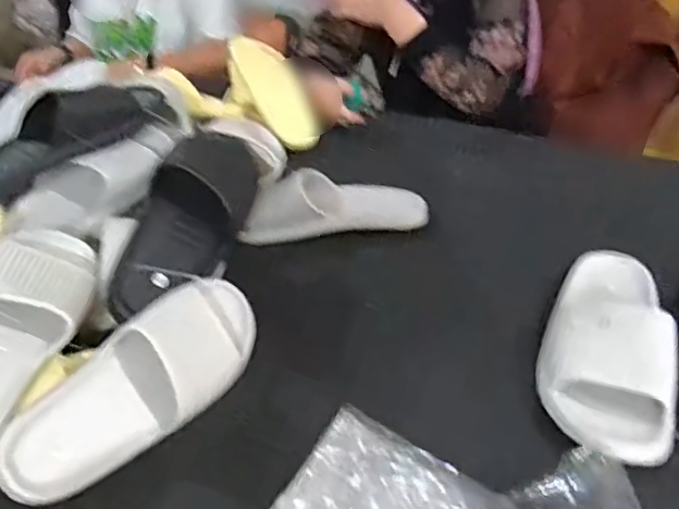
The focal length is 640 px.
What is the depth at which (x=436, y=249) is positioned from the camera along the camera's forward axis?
0.834 m

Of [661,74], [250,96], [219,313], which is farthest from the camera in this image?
[661,74]

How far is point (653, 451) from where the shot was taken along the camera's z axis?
0.545 m

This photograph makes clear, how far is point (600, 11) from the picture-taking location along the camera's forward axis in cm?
145.3

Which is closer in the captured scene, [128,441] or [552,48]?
[128,441]

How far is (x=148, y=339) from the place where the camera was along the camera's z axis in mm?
581

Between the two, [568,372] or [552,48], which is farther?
[552,48]

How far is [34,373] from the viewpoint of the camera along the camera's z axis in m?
0.583

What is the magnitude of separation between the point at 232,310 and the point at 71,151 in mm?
265

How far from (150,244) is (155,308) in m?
0.092

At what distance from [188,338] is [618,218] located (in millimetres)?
753

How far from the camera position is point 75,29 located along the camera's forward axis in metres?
1.685

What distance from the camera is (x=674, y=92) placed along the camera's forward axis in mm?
1417

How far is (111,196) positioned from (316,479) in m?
0.415

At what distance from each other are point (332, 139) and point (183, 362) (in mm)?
615

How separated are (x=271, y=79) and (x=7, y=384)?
74.3cm

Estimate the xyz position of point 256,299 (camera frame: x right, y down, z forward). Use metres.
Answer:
(-0.103, 0.056, 0.797)

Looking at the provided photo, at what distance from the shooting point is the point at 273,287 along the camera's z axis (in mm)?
817

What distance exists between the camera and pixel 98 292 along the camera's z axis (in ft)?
2.176

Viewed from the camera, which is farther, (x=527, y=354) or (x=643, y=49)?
(x=643, y=49)

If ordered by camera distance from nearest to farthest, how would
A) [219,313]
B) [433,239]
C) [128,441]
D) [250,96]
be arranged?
[128,441] < [219,313] < [433,239] < [250,96]

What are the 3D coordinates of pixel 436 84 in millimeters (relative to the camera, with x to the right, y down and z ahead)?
(168, -295, 1115)

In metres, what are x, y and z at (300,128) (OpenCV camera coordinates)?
(-0.067, -0.218, 1.112)
